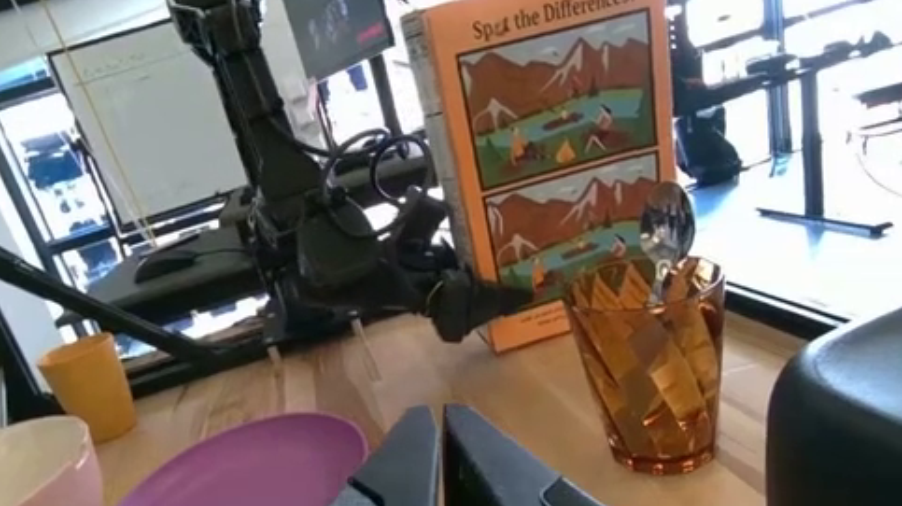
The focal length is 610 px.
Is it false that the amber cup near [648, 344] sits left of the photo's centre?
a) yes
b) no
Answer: a) yes
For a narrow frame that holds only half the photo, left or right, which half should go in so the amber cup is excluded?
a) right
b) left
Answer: b) left
